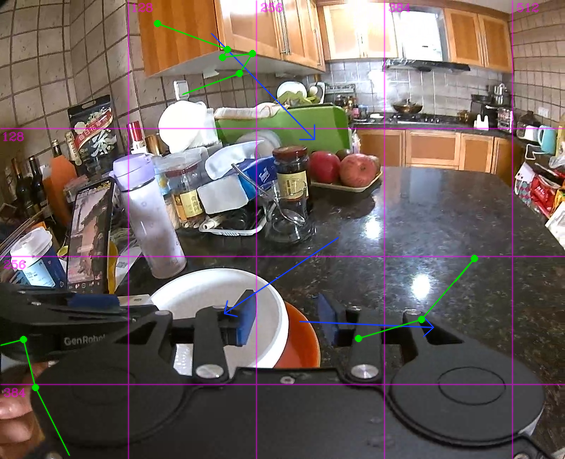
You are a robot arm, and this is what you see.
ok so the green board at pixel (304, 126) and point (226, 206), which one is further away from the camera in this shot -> green board at pixel (304, 126)
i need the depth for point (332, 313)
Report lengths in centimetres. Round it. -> 10
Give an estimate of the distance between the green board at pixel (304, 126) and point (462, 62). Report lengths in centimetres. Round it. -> 256
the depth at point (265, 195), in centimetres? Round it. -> 43
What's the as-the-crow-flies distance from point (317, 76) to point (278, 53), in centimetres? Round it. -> 179
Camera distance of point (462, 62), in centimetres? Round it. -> 187
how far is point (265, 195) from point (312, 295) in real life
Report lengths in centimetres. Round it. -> 19
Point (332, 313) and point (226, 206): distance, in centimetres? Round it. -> 41
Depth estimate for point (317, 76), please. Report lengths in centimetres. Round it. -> 259
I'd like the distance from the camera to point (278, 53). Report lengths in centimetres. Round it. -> 107
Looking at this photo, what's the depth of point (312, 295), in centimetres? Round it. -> 33
